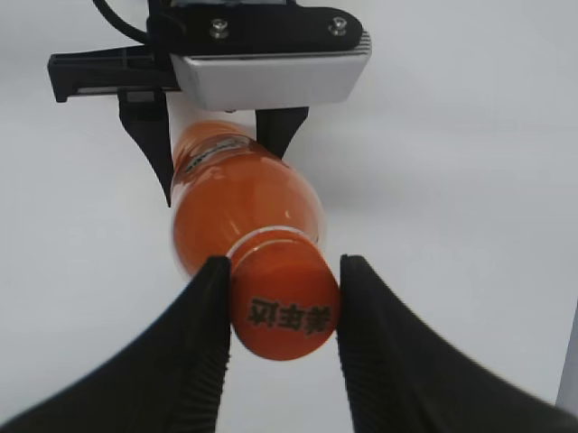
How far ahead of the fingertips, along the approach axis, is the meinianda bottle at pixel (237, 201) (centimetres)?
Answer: 2.8 centimetres ahead.
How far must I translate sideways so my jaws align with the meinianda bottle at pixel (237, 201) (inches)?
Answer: Close to 0.6 inches to the left.
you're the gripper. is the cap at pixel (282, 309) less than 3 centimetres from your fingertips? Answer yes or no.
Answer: Yes
